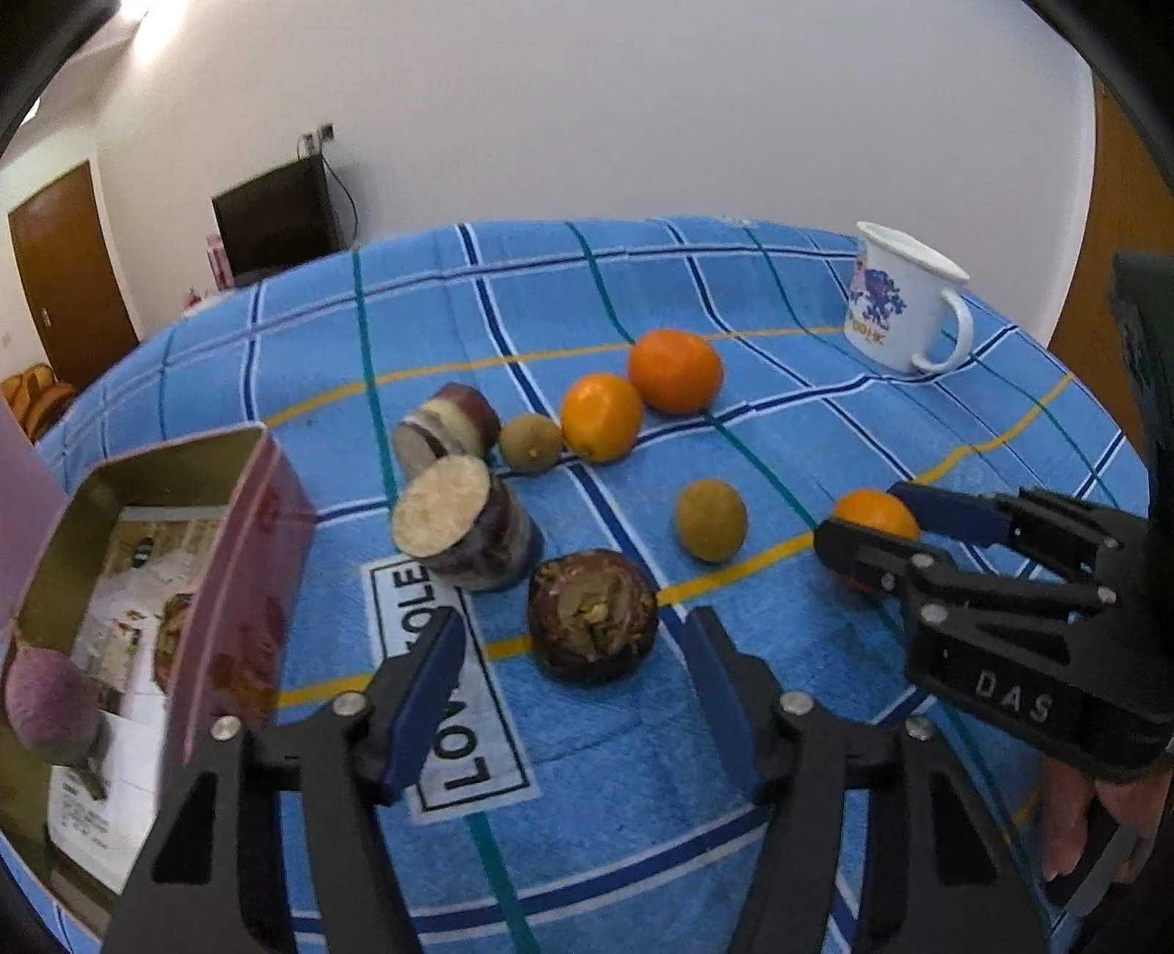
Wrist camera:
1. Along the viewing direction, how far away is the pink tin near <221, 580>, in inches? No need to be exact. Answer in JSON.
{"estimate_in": 4}
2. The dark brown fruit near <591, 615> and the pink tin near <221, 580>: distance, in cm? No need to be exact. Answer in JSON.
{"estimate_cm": 11}
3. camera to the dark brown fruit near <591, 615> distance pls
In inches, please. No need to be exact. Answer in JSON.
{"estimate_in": 4}
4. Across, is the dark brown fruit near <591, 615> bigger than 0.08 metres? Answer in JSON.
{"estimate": false}
